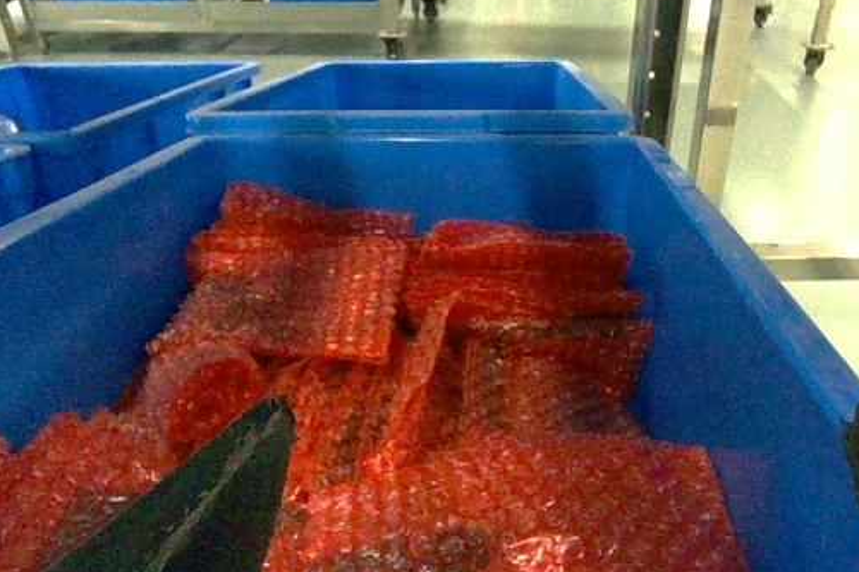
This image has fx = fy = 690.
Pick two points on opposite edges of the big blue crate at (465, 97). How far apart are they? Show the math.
Physical size ≈ 34.5 cm
Edge pixels: (229, 97), (612, 97)
Apparent size = 612 - 229 = 383 px
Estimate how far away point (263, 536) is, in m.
0.090
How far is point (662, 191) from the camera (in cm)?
41.5
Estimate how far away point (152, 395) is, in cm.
32.8
